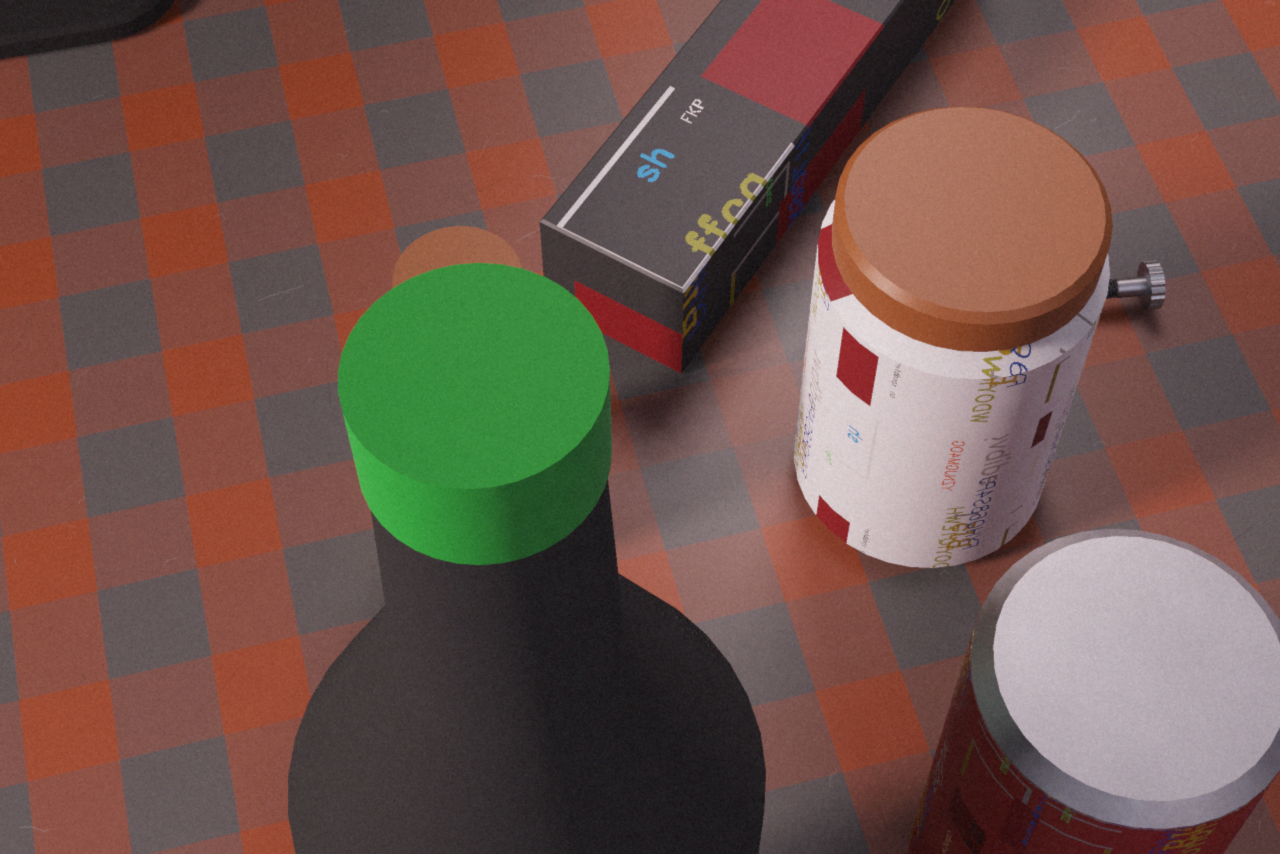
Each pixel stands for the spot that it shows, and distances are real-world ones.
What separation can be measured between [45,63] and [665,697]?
0.441 m

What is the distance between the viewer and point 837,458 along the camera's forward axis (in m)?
0.517

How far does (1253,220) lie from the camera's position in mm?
611

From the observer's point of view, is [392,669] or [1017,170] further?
[1017,170]

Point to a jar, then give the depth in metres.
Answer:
(948,332), 0.454 metres

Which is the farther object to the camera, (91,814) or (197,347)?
(197,347)

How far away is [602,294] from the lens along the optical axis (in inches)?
22.52

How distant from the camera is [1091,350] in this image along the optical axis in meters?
0.586

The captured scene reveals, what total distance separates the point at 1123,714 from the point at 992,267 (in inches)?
4.45

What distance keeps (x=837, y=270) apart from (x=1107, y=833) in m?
0.151

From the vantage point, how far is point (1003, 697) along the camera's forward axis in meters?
0.394

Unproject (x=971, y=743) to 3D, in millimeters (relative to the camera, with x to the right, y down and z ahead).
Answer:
(68, 65, 409)

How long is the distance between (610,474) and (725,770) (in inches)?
10.46

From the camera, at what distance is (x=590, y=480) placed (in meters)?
0.225

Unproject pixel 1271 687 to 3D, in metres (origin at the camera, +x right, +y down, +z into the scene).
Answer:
(0.125, 0.051, 0.395)

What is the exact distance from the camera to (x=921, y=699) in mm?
527

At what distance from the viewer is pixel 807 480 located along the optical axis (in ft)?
1.787

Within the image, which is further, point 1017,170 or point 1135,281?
point 1135,281
